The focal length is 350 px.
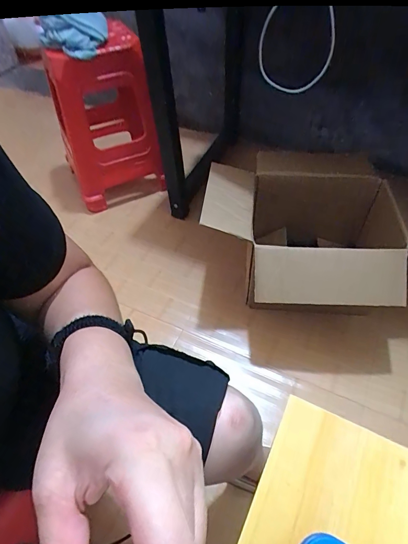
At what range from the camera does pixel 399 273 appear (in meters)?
0.76

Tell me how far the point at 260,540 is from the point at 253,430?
0.345 ft

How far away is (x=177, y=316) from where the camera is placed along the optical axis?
3.398 ft

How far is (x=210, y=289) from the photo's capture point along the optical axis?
1.12m

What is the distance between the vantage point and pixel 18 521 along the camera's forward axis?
42.5 centimetres

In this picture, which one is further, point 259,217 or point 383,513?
point 259,217

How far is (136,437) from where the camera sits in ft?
0.49

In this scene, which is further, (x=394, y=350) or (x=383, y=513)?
(x=394, y=350)

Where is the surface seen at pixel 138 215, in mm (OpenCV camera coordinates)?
(-245, -212, 1309)

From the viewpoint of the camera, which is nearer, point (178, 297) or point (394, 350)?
point (394, 350)

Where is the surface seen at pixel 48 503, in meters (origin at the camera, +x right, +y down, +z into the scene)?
(-0.069, 0.104, 0.155)

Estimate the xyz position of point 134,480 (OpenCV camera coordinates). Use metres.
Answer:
(-0.027, 0.083, 0.138)

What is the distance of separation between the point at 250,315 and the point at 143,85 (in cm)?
81.1

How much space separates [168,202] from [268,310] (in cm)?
59.0

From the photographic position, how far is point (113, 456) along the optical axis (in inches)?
5.74

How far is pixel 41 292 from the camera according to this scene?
0.36 metres

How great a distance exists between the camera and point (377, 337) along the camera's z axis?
0.91 metres

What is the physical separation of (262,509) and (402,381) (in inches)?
28.12

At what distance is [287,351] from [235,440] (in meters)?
0.61

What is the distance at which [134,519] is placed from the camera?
13.2cm

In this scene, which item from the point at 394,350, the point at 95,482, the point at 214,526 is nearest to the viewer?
the point at 95,482

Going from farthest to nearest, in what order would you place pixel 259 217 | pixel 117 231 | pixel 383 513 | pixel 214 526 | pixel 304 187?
pixel 117 231, pixel 259 217, pixel 304 187, pixel 214 526, pixel 383 513

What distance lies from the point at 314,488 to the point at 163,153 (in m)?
1.16
